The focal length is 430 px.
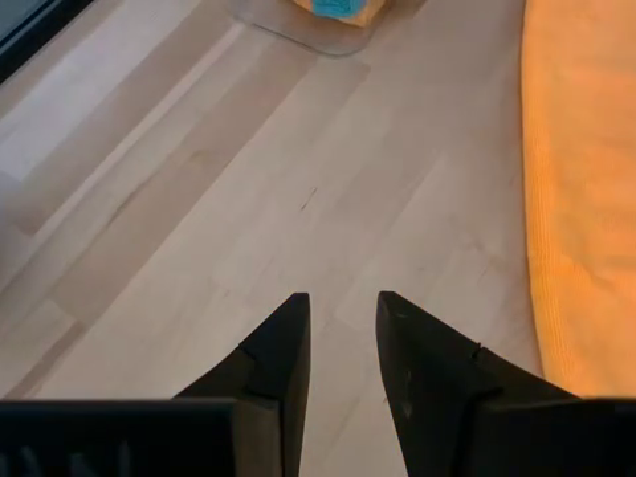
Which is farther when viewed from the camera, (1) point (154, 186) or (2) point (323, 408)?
(1) point (154, 186)

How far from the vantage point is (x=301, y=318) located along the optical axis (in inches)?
3.54

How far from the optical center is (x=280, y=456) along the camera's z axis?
0.197ft

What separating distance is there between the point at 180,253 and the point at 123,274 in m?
0.046

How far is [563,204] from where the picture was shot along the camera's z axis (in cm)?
33.2

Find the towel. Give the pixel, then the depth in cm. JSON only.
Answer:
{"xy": [622, 199], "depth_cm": 33.6}

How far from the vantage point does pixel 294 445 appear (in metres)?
0.079

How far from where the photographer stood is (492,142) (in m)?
0.358

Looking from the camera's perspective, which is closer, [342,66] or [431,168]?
[431,168]

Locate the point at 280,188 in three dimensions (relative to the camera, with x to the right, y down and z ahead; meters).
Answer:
(-0.031, -0.040, 0.347)

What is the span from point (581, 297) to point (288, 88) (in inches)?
11.26

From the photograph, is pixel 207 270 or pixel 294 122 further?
pixel 294 122

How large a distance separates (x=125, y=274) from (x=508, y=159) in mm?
316

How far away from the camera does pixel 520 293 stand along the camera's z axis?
311 mm

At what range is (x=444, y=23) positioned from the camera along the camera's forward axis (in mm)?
408

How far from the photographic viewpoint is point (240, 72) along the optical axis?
0.393 metres

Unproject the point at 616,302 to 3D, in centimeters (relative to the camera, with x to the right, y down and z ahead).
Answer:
(20.9, 4.5, 30.6)

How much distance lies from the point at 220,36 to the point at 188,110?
8.9 centimetres
